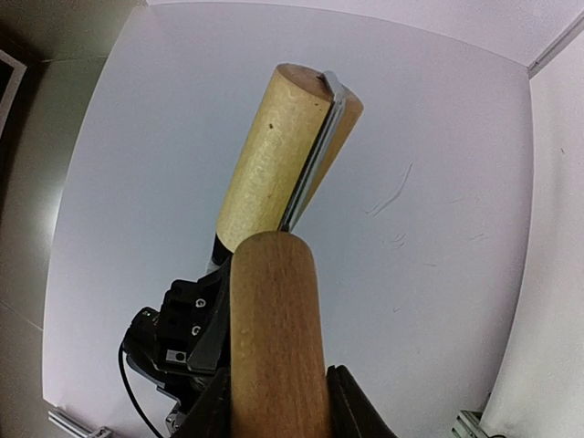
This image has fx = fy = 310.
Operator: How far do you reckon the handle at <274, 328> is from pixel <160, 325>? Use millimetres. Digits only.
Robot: 151
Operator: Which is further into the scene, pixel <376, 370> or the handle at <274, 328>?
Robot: pixel <376, 370>
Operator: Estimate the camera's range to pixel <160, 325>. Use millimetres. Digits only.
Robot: 204
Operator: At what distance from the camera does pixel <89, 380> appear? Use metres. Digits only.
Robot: 0.538
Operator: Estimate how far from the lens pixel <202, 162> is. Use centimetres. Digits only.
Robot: 55.8
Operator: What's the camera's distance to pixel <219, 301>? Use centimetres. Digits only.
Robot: 16.8
